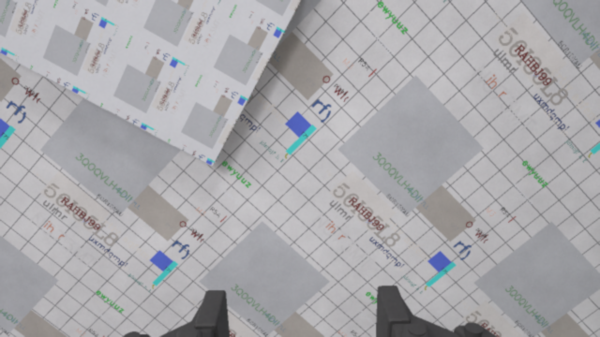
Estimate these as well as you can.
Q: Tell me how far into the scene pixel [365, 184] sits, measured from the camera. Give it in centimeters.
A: 37.5 centimeters
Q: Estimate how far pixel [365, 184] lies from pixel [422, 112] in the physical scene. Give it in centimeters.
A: 7.5 centimeters
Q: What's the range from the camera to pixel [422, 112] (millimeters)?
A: 356 millimeters
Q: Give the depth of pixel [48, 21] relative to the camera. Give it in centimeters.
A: 32.5 centimeters
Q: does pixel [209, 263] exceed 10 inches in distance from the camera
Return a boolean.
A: True
